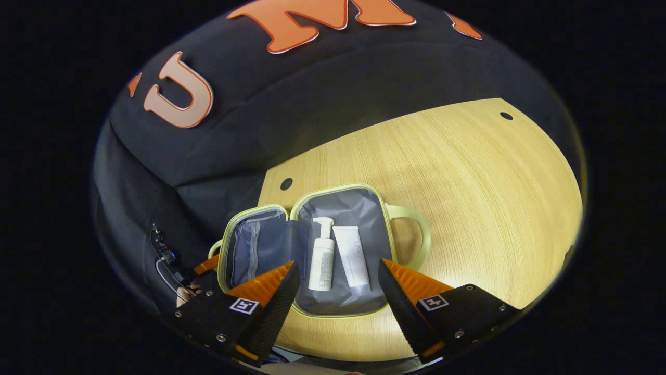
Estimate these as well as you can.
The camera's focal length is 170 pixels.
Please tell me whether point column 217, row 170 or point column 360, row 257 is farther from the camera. point column 217, row 170
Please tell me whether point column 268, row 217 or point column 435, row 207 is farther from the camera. point column 268, row 217
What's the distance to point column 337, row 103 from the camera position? 0.385 m
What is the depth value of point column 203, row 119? 0.314 m
